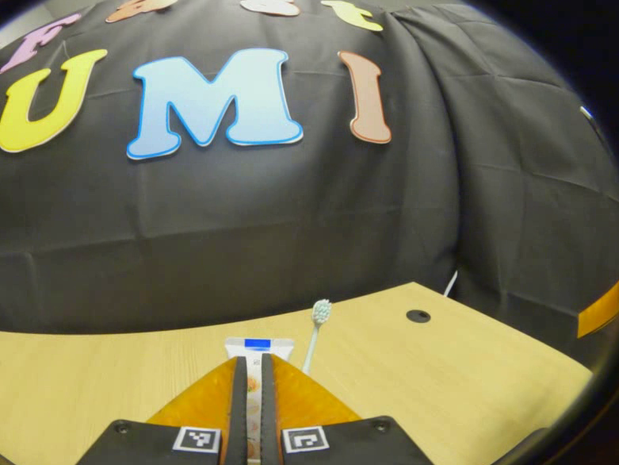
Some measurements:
Question: Estimate the real-world distance between point x=217, y=204 and point x=267, y=324. [millimetres] Roughly is fine. Leave out the unit.
Answer: 313

Question: How far are point x=433, y=210 and point x=131, y=389 from each other (millimetres)? Roughly is fine. Leave out the unit.
Answer: 946

Question: What distance separates point x=452, y=155 from the camera (millimetres)? Roughly is fine. Leave out the unit.
Answer: 794

Question: Who is nearer to the camera, point x=64, y=135 or point x=131, y=389?
Answer: point x=131, y=389

Question: Kindly provide the distance between point x=452, y=155 and point x=73, y=211. [millimetres] Roughly is fine. Leave out the unit.
Answer: 1168

Question: I want to know how far point x=433, y=210 is from the camera. [millimetres] Roughly is fine. Leave out the unit.
Answer: 779

Question: What's the z-distance of point x=267, y=324 from the camera (millimetres)? Roughly is fine. Leave out the unit.
Answer: 498

